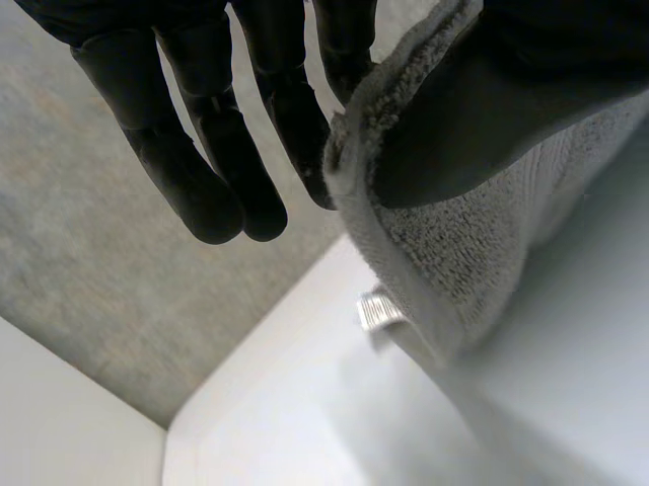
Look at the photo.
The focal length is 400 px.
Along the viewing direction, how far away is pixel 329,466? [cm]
30.6 cm.
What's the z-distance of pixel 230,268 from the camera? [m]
0.655 m.
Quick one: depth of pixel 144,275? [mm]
615 mm.
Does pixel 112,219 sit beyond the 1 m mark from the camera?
No.
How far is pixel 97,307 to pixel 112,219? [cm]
13.6 cm.
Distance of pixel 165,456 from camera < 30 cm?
No.
